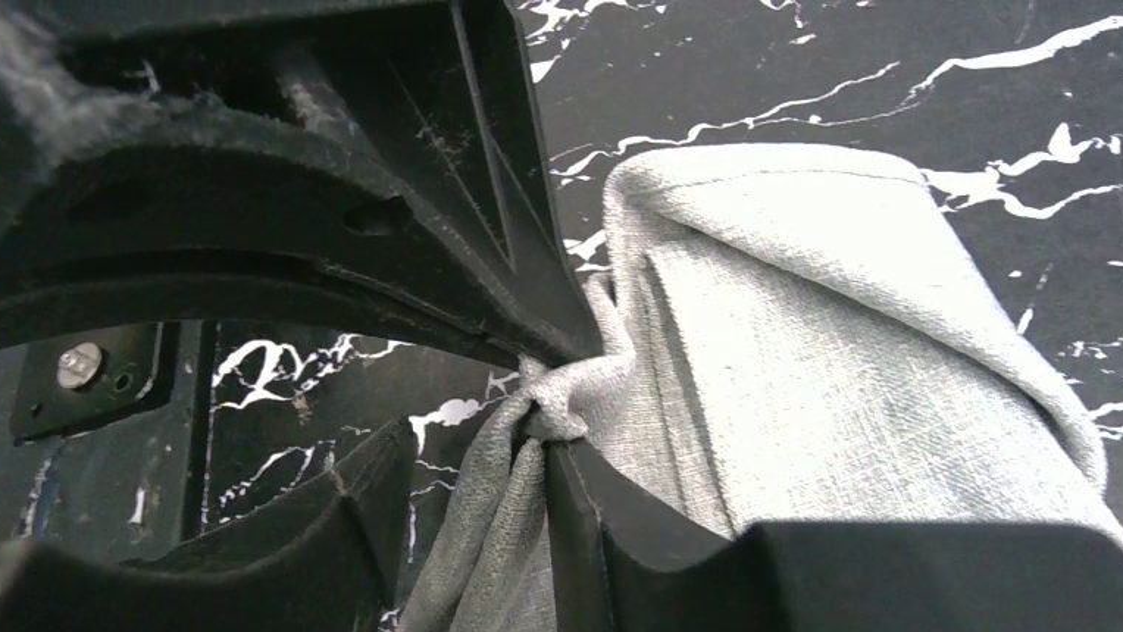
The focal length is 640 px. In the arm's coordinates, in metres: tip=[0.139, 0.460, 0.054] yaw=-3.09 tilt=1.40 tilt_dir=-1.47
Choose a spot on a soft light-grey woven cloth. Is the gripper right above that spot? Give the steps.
Soft light-grey woven cloth: pixel (820, 385)
Going straight down, the gripper lands at: (474, 434)
Gap right in the picture ≈ 0.080 m
Gap up in the picture ≈ 0.009 m
Picture right, in the arm's axes = (cos(yaw), sin(yaw)) = (cos(-3.09), sin(-3.09)) = (-0.999, -0.052)
Picture up, in the arm's axes = (-sin(yaw), cos(yaw)) = (0.052, -0.999)
Move = gap right × picture right + gap up × picture up = 0.080 × (-0.999, -0.052) + 0.009 × (0.052, -0.999) = (-0.079, -0.013) m
Target = tip + move = (0.139, 0.460) + (-0.079, -0.013) = (0.060, 0.447) m
Length of the move = √((-0.079)² + (-0.013)²) = 0.080 m
Lined up (within 0.02 m)? 0.080 ≥ 0.02, so no
